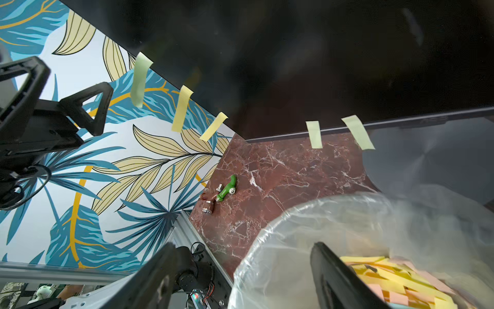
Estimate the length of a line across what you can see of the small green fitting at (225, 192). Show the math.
Real span: about 9.6 cm
Edges: (220, 201), (236, 179)
Span in the image = sqrt((236 - 220)^2 + (201 - 179)^2) = 27 px
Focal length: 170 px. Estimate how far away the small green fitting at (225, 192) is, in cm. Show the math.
Distance from the camera = focal length * real span / span in the image = 170 * 9.6 / 27 = 60.4 cm
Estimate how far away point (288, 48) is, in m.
0.180
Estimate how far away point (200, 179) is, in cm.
79.4
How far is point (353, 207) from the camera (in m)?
0.146
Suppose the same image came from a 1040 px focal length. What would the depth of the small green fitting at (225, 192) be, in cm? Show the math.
Distance from the camera = focal length * real span / span in the image = 1040 * 9.6 / 27 = 369.8 cm
